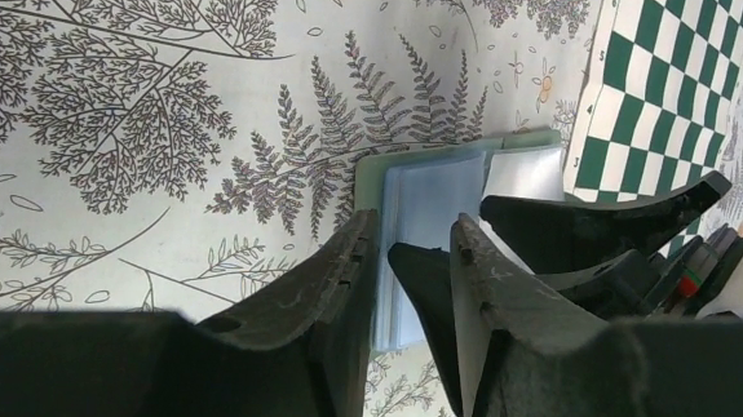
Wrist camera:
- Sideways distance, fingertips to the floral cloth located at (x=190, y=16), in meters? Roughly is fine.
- Roughly 0.07 meters to the left for the floral cloth located at (x=190, y=16).
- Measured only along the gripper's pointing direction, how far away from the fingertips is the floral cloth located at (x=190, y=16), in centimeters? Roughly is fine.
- About 7 centimeters, forward only.
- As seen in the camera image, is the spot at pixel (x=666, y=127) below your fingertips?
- No.
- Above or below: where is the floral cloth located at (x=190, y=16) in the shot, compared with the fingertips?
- The floral cloth located at (x=190, y=16) appears above the fingertips in the shot.
